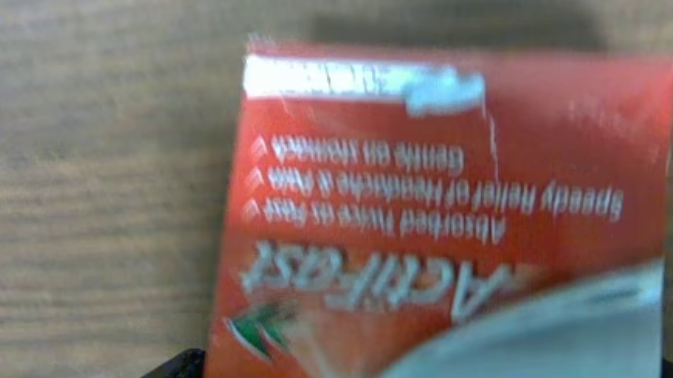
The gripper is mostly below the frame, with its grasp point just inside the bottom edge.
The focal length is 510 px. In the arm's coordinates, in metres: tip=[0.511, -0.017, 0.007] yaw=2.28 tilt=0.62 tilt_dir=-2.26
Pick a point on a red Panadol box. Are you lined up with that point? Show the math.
Red Panadol box: pixel (445, 226)
Going straight down, the gripper lands at: (400, 374)
Error right in the picture ≈ 0.009 m
Error up in the picture ≈ 0.025 m
Picture right, in the arm's axes = (cos(yaw), sin(yaw)) = (cos(2.28), sin(2.28)) = (-0.651, 0.759)
Picture up, in the arm's axes = (-sin(yaw), cos(yaw)) = (-0.759, -0.651)
Move = error right * picture right + error up * picture up = 0.009 * (-0.651, 0.759) + 0.025 * (-0.759, -0.651) = (-0.025, -0.009) m
Target = tip + move = (0.511, -0.017) + (-0.025, -0.009) = (0.486, -0.026) m
Distance to move = sqrt((-0.025)^2 + (-0.009)^2) = 0.027 m
Lined up (within 0.02 m)? 0.027 >= 0.02, so no
